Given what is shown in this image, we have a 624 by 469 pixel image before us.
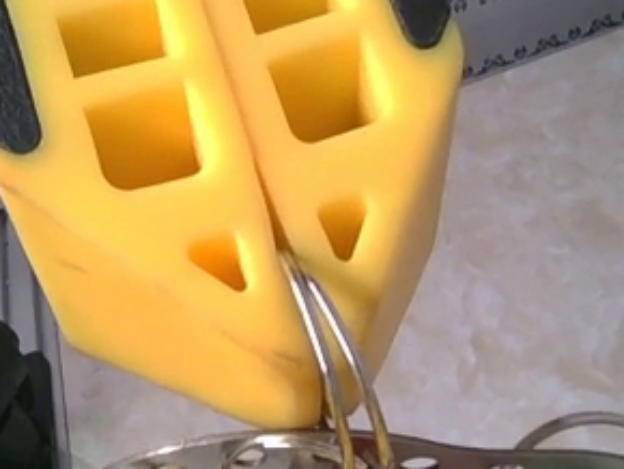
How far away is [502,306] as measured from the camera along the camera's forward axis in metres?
0.636

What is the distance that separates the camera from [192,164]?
0.304 ft

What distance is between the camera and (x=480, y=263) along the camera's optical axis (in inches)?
26.33

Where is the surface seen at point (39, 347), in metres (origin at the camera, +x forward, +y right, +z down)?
(0.691, -0.229, 0.095)

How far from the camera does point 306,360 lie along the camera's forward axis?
0.260 feet

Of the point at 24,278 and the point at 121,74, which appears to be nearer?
the point at 121,74

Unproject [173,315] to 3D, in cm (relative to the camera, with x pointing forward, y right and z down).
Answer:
(8.2, -1.4, 0.8)

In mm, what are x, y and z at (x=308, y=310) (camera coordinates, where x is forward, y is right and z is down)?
(79, 0, 7)

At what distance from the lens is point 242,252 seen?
0.266 ft

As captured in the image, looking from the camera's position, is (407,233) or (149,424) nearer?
(407,233)

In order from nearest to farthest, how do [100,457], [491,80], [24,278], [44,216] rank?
[44,216], [100,457], [24,278], [491,80]

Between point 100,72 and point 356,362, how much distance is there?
0.042 meters

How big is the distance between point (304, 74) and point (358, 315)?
0.027m

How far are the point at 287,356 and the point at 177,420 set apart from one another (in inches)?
21.95

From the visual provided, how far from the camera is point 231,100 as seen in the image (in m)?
0.085

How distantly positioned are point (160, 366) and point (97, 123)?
28 millimetres

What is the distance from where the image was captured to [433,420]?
57.8 cm

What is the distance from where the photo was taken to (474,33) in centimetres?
88.3

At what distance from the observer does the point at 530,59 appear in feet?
2.859

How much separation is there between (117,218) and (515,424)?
0.523 m

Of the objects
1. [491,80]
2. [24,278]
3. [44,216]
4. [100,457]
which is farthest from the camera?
[491,80]

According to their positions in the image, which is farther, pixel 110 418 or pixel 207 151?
pixel 110 418

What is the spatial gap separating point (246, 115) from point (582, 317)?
1.866 ft
